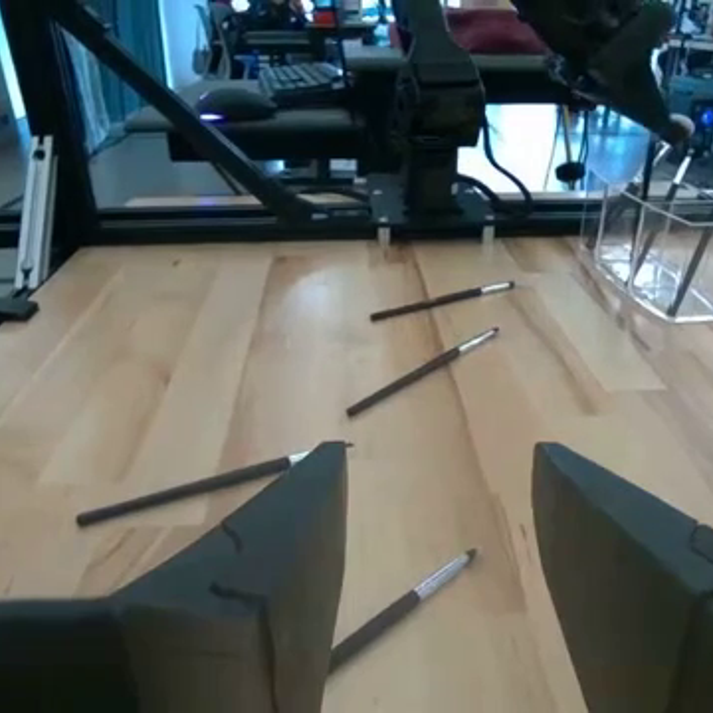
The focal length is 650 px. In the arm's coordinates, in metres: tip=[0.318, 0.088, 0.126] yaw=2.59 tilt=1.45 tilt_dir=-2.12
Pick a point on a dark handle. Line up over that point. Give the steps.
Dark handle: pixel (393, 614)
Going straight down, the gripper lands: below the image
Error right in the image ≈ -0.008 m
Error up in the image ≈ 0.095 m
Image right, in the arm's axes = (cos(yaw), sin(yaw)) = (cos(2.59), sin(2.59)) = (-0.852, 0.524)
Image up, in the arm's axes = (-sin(yaw), cos(yaw)) = (-0.524, -0.852)
Move = error right * image right + error up * image up = -0.008 * (-0.852, 0.524) + 0.095 * (-0.524, -0.852) = (-0.043, -0.085) m
Goal = tip + move = (0.318, 0.088) + (-0.043, -0.085) = (0.275, 0.003) m
Length of the move = sqrt((-0.043)^2 + (-0.085)^2) = 0.095 m
Lined up before the move (within 0.02 m)? 0.095 >= 0.02, so no
